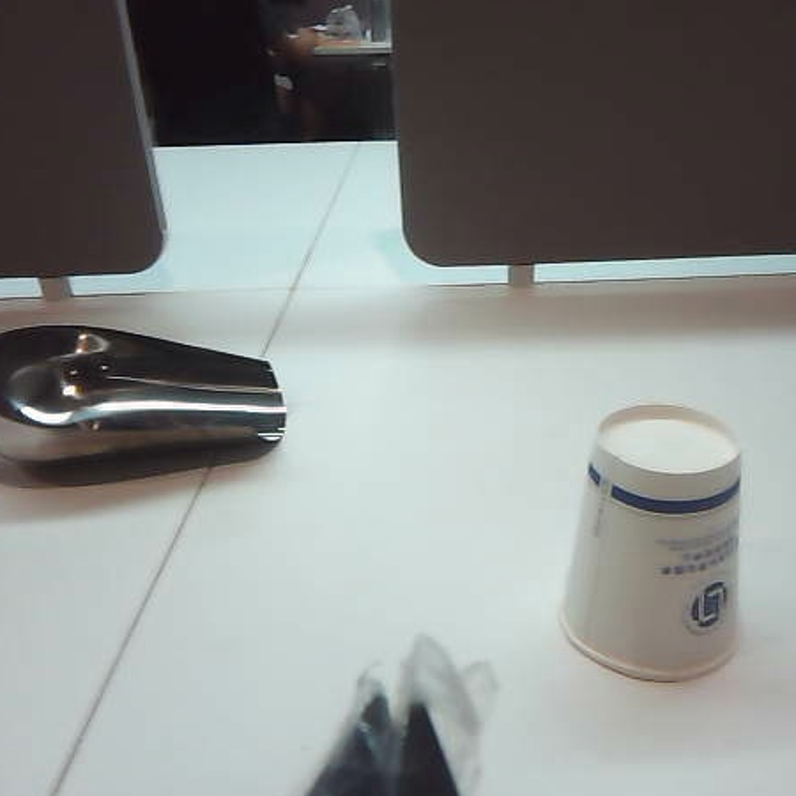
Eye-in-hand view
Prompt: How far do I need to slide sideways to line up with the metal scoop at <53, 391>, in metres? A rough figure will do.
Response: 0.23 m to the left, roughly.

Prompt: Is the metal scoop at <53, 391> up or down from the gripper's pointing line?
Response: It's down in the gripper's frame.

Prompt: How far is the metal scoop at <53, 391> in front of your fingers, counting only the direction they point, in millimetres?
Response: Close to 339 mm.

